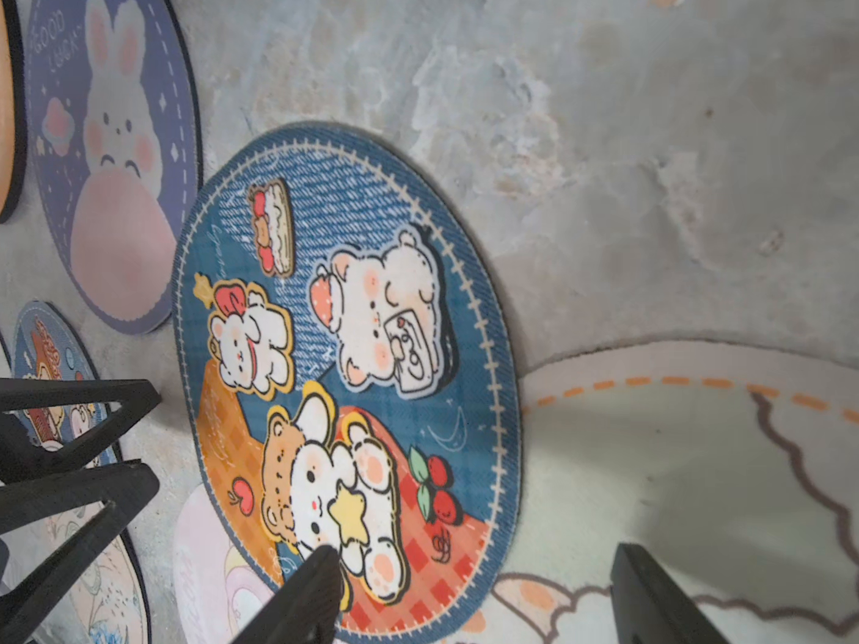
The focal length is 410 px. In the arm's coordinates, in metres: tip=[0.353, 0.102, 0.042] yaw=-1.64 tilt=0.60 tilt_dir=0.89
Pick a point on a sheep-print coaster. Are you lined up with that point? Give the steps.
Sheep-print coaster: pixel (344, 343)
Spot straight below the gripper: (528, 497)
Gap right in the picture ≈ -0.071 m
Gap up in the picture ≈ 0.036 m
Picture right, in the arm's axes = (cos(yaw), sin(yaw)) = (cos(-1.64), sin(-1.64)) = (-0.069, -0.998)
Picture up, in the arm's axes = (-sin(yaw), cos(yaw)) = (0.998, -0.069)
Move = gap right × picture right + gap up × picture up = -0.071 × (-0.069, -0.998) + 0.036 × (0.998, -0.069) = (0.041, 0.068) m
Target = tip + move = (0.353, 0.102) + (0.041, 0.068) = (0.394, 0.170) m
Length of the move = √(0.041² + 0.068²) = 0.079 m
Lined up (within 0.02 m)? 0.079 ≥ 0.02, so no
